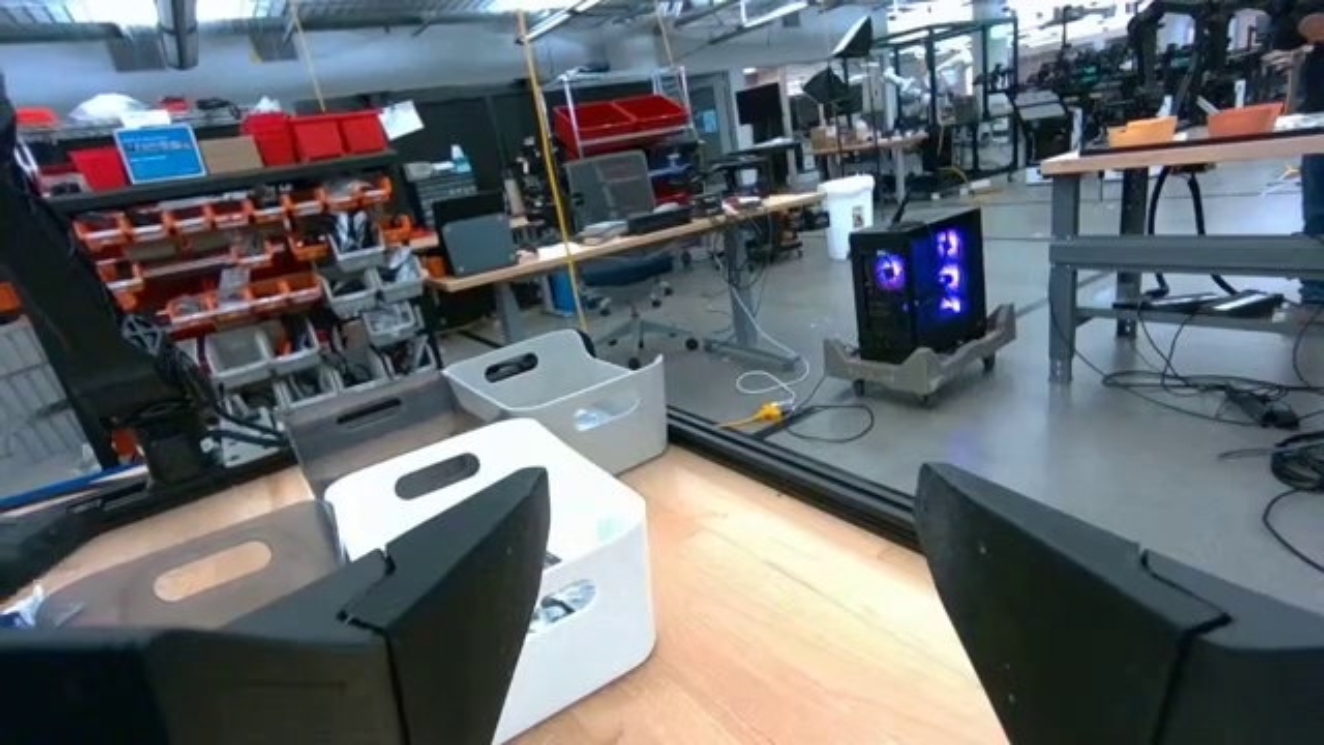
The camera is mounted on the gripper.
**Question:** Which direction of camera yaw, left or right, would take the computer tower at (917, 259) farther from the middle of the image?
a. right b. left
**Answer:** b

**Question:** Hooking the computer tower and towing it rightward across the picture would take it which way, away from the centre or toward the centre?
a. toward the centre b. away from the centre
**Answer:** b

